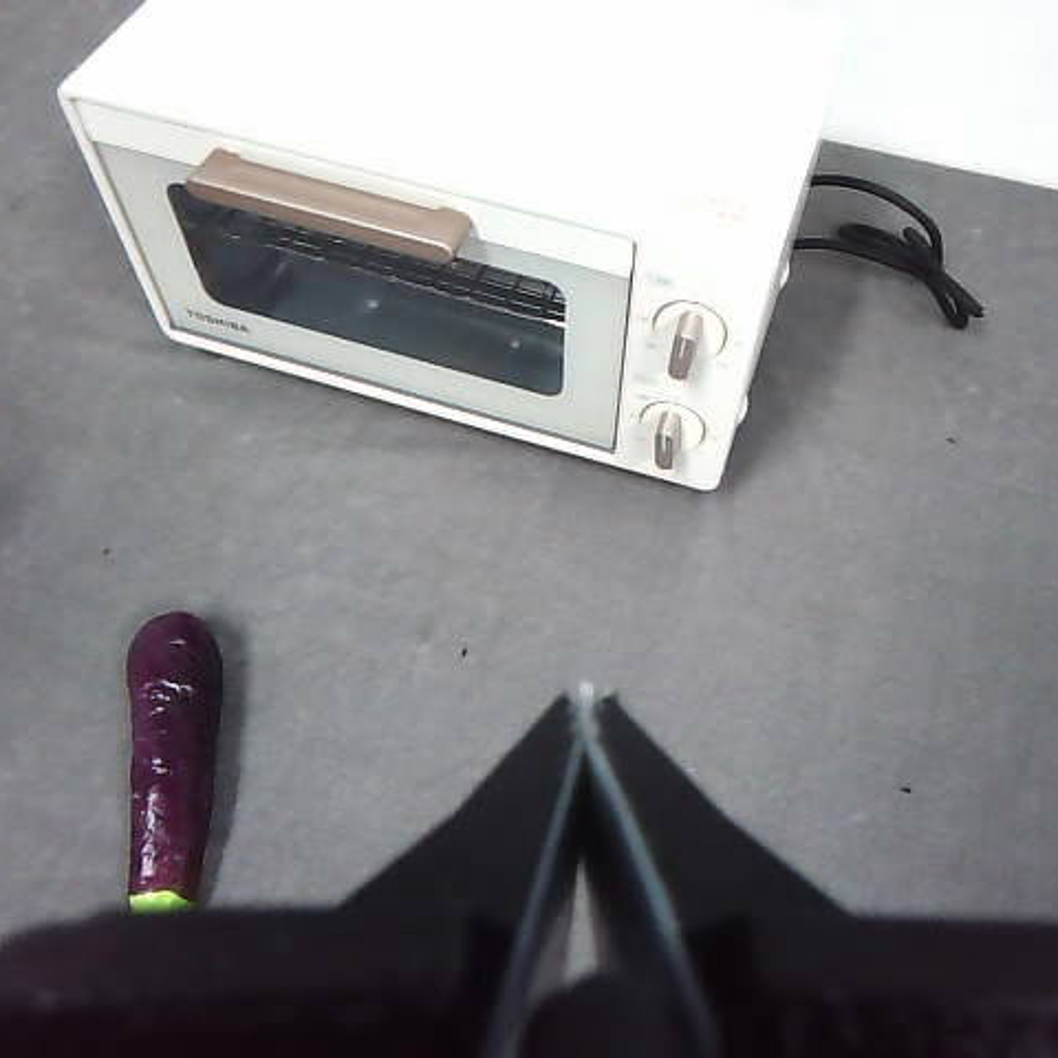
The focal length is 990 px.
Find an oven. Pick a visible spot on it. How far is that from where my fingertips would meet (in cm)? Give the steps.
Where the fingertips would meet: pixel (592, 718), depth ≈ 13.4 cm
Oven: pixel (468, 221), depth ≈ 47.1 cm
Forward = object depth - fingertip depth = 47.1 - 13.4 = 33.7 cm
Right of the fingertips ≈ -5.9 cm
Down from the fingertips ≈ -17.0 cm
Total distance = sqrt(forward^2 + right^2 + down^2) = sqrt(33.7^2 + (-5.9)^2 + (-17.0)^2) = 38.2 cm
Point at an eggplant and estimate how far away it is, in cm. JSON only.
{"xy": [170, 757], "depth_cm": 47.9}
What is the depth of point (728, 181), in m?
0.47
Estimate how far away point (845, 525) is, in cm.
61.9
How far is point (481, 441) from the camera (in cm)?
63.6
